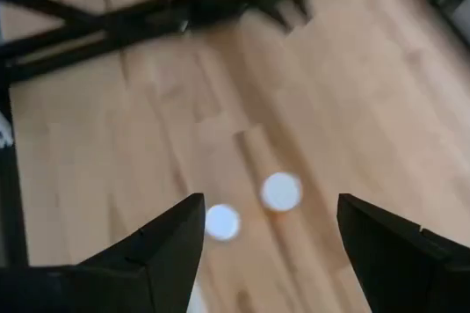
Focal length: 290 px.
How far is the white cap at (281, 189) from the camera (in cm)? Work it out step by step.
True span ~ 4.6 cm
Opposite edges: (281, 172), (281, 211)
Span in the image = 211 - 172 = 39 px
Distance from the camera = focal length * true span / span in the image = 290 * 4.6 / 39 = 34.2 cm
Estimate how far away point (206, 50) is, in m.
0.491
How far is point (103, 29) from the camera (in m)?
0.459
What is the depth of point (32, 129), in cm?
44.3
